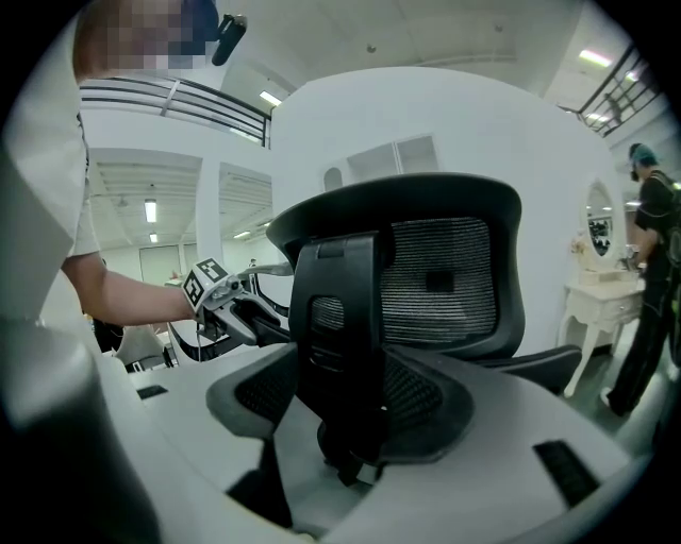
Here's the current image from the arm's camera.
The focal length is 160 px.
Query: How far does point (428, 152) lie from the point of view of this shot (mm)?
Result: Approximately 1016 mm
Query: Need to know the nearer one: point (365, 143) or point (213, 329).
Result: Point (213, 329)
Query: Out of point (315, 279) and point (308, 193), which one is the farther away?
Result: Point (308, 193)
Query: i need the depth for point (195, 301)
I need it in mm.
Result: Approximately 225 mm
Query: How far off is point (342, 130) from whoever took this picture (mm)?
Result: Approximately 1325 mm
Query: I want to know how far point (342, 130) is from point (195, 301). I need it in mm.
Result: Approximately 1846 mm
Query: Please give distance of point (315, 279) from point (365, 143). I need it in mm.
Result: Approximately 1593 mm
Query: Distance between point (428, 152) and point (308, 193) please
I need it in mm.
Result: Approximately 1260 mm
